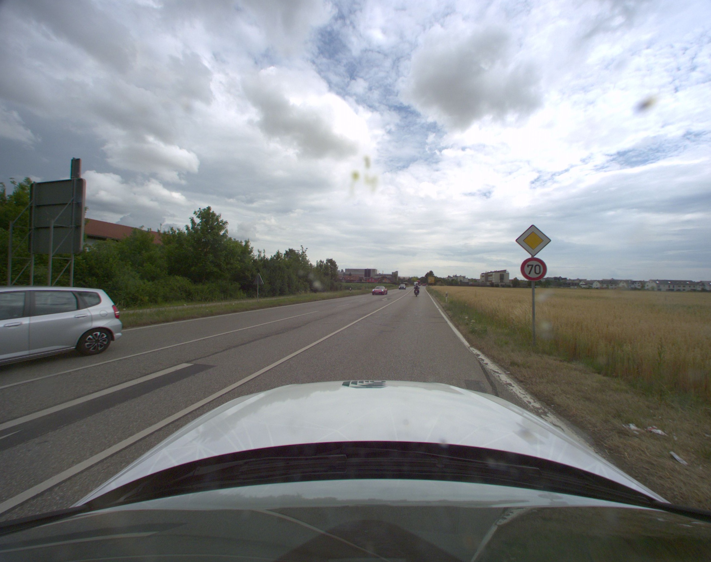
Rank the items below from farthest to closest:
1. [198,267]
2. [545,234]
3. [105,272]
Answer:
[198,267], [105,272], [545,234]

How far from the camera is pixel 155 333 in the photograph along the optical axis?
26.4 feet

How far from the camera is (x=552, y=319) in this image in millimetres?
8561

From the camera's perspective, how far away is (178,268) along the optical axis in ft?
83.4

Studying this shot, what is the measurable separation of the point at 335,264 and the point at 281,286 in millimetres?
24092

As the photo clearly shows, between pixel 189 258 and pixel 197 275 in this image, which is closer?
pixel 189 258

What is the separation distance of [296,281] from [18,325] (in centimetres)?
3293

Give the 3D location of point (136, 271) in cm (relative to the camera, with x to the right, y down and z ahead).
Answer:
(-1524, -53, 1810)

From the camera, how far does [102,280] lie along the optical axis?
1493 cm

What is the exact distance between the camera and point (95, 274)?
14719 mm

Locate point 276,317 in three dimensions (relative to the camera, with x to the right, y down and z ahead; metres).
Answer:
(-3.81, 1.67, 12.02)

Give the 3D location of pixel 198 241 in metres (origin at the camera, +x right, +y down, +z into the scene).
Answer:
(-13.81, -3.14, 22.66)

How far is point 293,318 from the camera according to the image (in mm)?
11502

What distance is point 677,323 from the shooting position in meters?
6.57

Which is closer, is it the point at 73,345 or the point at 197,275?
the point at 73,345

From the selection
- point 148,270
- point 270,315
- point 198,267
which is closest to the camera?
point 270,315

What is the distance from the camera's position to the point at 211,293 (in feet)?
73.7

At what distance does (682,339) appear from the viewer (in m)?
5.24

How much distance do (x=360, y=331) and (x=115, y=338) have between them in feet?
20.0

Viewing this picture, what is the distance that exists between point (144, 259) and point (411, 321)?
20699mm

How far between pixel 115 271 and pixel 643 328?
22.9 meters

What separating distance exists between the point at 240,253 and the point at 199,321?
21.3 metres

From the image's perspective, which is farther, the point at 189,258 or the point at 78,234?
the point at 189,258
